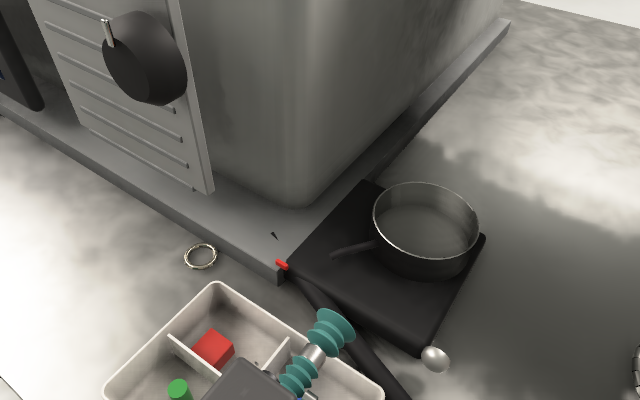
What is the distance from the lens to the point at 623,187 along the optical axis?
62.5 centimetres

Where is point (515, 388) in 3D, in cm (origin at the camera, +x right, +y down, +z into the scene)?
(18.7, 18.0, 41.5)

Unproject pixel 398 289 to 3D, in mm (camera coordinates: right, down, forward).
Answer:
(82, 94, 455)

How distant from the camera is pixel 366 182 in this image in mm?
572

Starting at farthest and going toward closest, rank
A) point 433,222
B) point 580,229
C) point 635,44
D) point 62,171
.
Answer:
point 635,44 > point 62,171 > point 580,229 > point 433,222

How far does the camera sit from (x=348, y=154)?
57.6 centimetres

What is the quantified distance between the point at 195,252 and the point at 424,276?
267 mm

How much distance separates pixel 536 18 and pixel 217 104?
920 millimetres

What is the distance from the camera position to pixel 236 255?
0.502 meters

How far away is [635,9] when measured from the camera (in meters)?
1.280

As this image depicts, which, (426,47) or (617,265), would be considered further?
(426,47)

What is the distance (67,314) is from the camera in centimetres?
45.6

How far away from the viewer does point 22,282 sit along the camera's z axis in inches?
19.00

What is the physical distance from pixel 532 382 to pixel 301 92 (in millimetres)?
358

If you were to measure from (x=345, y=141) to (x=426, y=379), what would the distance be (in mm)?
288

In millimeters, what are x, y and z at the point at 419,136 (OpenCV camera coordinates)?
(160, -102, 699)

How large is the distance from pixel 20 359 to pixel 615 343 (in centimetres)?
59.8

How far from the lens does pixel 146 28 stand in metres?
0.307

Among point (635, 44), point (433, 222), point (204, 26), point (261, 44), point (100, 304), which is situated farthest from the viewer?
point (635, 44)

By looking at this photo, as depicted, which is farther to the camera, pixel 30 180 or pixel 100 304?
pixel 30 180

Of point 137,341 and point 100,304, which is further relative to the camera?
point 100,304

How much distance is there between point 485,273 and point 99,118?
0.481m

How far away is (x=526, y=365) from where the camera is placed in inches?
16.99
